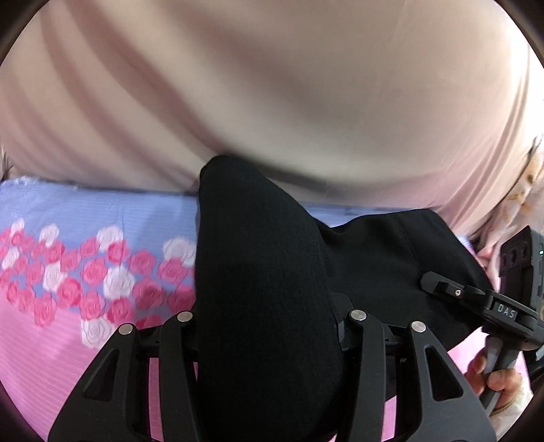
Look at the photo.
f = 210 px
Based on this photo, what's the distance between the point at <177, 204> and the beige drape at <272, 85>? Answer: 18.9 centimetres
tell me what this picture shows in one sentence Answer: a black cloth is draped over something on a flower-patterned cloth, with a pale drape behind it and a hand holding a black device on the right.
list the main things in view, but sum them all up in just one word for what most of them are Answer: fabrics
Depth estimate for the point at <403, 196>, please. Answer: 30.1 centimetres
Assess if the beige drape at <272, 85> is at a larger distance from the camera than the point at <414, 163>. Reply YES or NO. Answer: NO
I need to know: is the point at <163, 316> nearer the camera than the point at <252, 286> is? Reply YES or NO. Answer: NO
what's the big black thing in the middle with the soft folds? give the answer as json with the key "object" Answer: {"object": "black cloth"}
